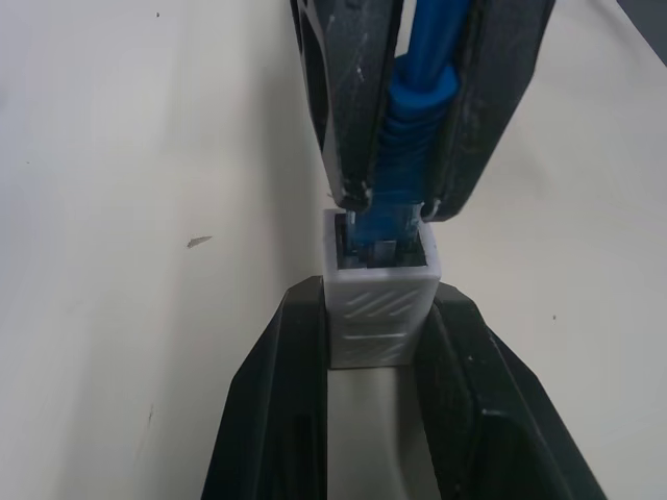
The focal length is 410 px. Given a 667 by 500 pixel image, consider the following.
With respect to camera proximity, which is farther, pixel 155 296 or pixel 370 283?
pixel 155 296

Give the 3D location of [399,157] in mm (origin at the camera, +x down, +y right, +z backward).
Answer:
(-14, 10, -59)

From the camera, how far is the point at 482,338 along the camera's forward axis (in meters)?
0.07

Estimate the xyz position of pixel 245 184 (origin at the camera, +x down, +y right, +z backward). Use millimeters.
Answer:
(-21, -27, -128)

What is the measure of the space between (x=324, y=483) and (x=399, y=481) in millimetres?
26

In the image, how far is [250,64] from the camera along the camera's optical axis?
0.537 feet

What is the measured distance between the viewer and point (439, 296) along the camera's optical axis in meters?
0.08

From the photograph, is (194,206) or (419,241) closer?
(419,241)

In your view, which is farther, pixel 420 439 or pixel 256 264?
pixel 256 264

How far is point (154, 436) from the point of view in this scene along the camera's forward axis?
0.290 ft

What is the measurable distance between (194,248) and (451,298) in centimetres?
7.2

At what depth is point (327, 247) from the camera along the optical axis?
7.6 centimetres

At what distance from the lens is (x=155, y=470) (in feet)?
0.28

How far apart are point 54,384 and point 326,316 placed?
6.8 centimetres

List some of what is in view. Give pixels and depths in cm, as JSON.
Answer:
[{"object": "white coupler", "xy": [383, 302], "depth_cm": 7.6}]

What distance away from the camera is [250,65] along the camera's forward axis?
16.3 cm

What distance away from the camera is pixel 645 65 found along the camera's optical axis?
0.17m

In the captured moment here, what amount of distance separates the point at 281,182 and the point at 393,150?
7.5 centimetres
